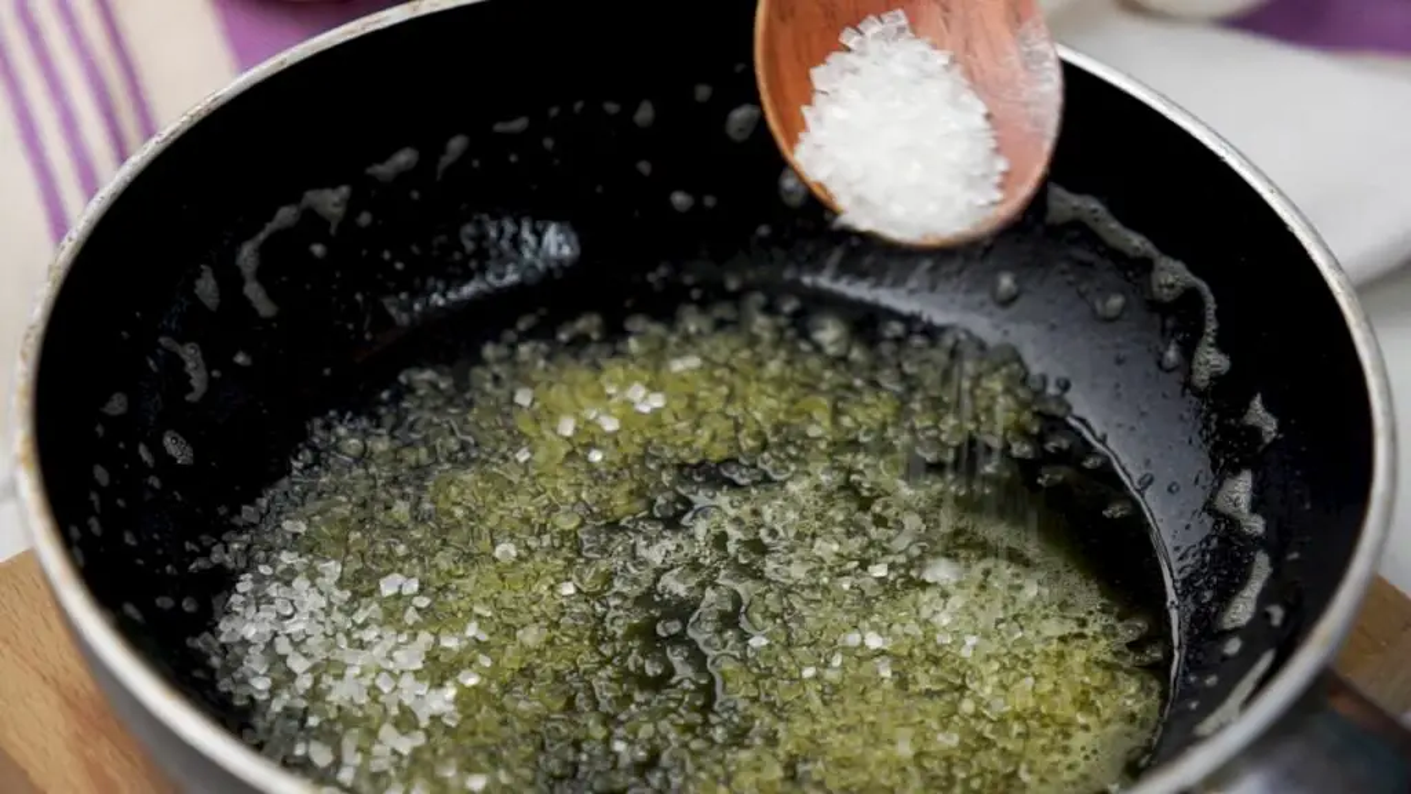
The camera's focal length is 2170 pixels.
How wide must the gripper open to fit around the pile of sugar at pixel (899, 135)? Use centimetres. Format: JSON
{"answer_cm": 2.8}
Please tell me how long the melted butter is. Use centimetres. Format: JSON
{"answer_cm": 13.7}
